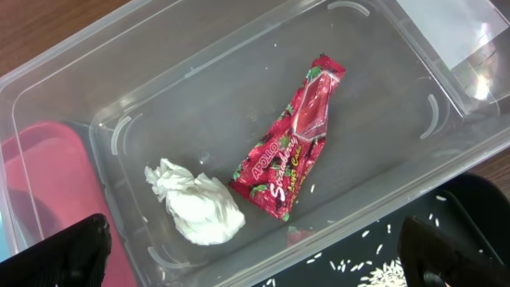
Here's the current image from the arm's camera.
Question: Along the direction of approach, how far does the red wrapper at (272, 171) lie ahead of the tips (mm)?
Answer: 132

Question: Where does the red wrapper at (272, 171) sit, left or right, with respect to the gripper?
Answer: right

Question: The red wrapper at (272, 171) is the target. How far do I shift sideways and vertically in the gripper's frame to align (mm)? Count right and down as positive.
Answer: (14, 68)

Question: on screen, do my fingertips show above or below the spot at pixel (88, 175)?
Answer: below

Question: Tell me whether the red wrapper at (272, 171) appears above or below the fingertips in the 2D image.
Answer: above

